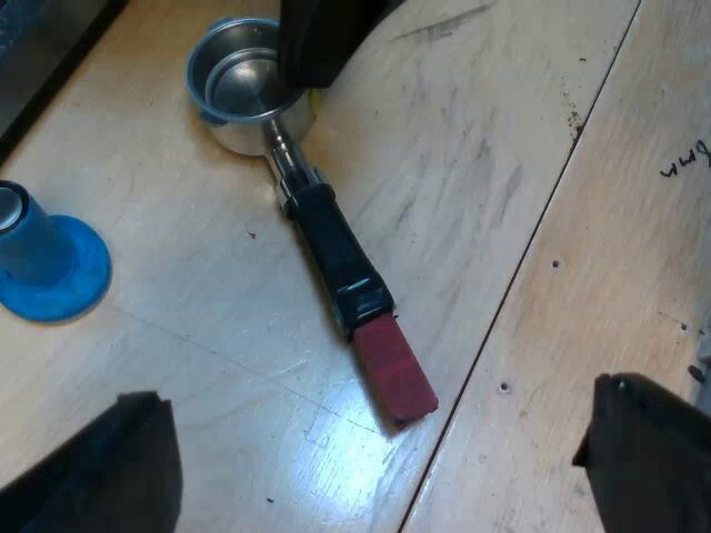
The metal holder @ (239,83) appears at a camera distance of 0.337 metres.
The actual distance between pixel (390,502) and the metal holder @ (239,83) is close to 0.213 metres.
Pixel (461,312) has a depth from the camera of 0.328 metres.
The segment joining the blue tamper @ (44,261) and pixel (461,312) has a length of 0.186 metres.
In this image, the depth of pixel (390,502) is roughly 0.295 metres.
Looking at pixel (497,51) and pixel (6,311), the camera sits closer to pixel (6,311).
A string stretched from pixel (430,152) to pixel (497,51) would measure 0.079 metres.
